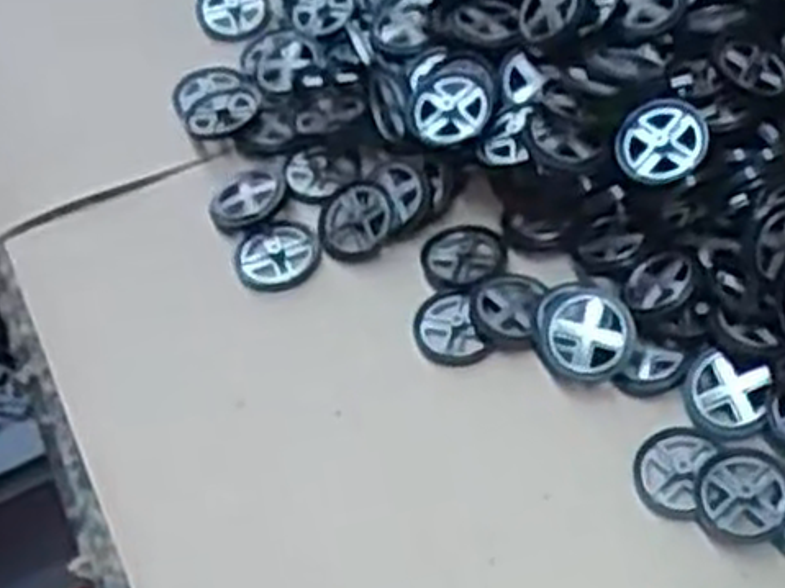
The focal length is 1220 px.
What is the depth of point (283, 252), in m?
0.40
